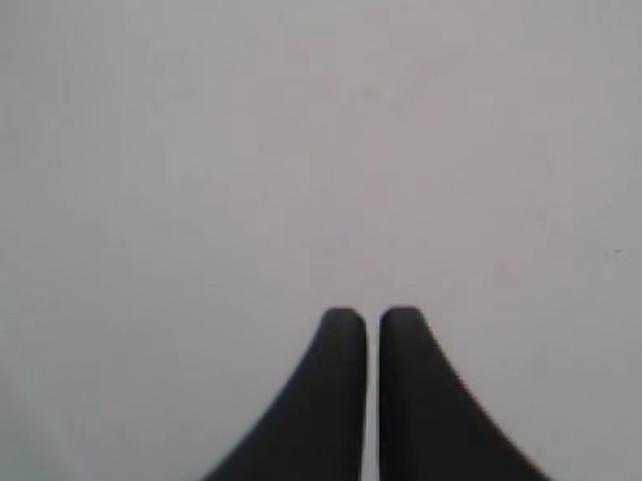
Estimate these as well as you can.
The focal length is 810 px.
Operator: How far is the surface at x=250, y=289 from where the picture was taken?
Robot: ~16.8 cm
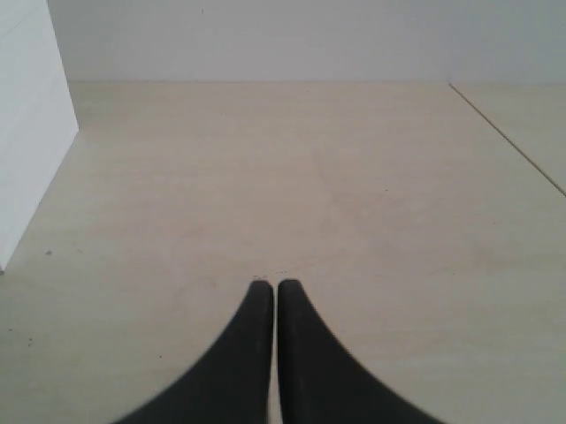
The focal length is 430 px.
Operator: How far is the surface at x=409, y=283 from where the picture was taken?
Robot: ~32.1 cm
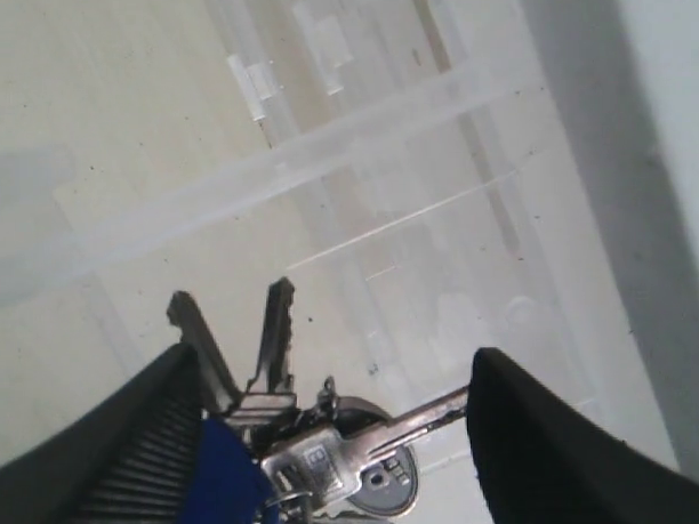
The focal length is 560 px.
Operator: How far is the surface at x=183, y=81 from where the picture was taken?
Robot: ~26.4 cm
